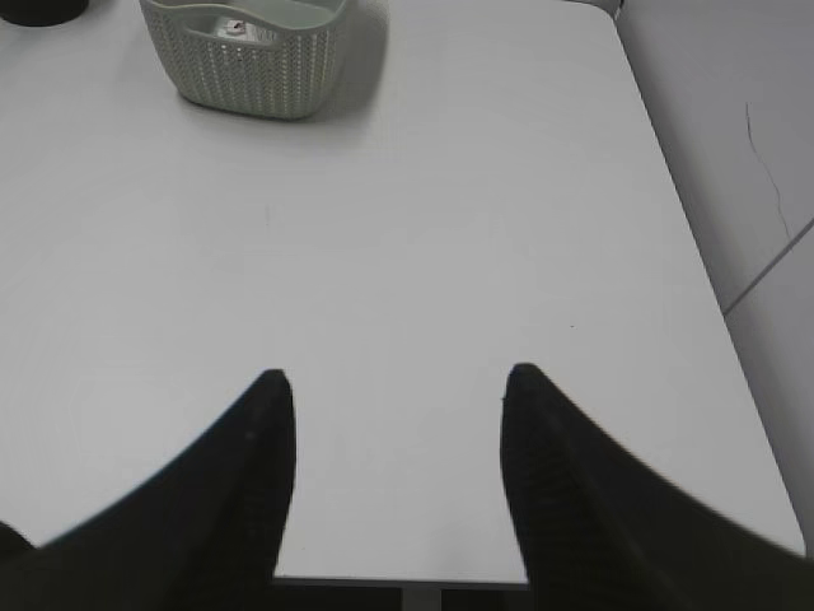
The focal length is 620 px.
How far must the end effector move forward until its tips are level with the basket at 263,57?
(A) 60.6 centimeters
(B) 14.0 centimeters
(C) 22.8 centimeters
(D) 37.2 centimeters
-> D
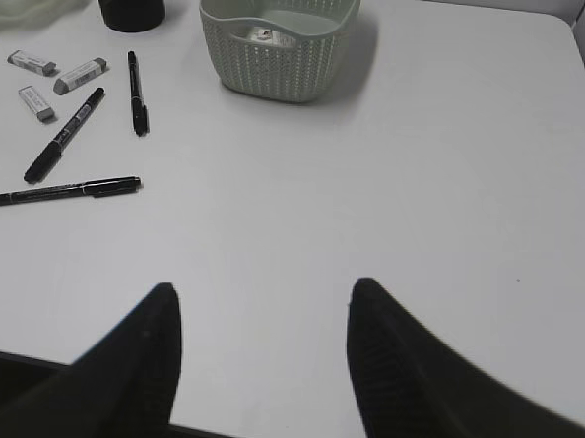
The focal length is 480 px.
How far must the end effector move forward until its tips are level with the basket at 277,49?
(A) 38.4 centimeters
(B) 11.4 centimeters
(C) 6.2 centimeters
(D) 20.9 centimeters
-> A
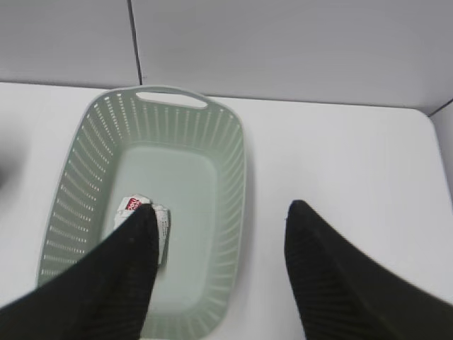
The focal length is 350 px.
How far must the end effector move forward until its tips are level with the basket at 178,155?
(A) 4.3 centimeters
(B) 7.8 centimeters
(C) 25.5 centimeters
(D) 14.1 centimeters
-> C
